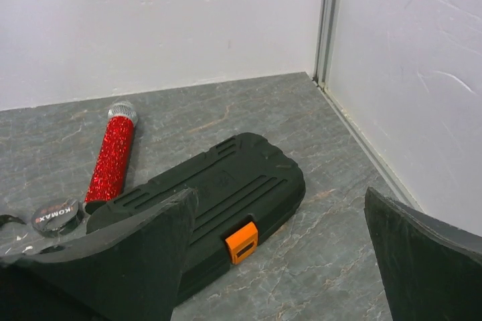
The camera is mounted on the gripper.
vertically in the picture, does the case near <221, 184> go down or up to reach the latch near <242, 242>?
down
If the gripper stays perfectly still, does the case near <221, 184> have to move to the right to line up with it? Reply YES or NO.
YES
Which way — right or left — should the gripper move to line up with the latch near <242, 242>?
left
Would the fingertips move past the latch near <242, 242> with the gripper advancing 3 centimeters? Reply YES or NO.
NO
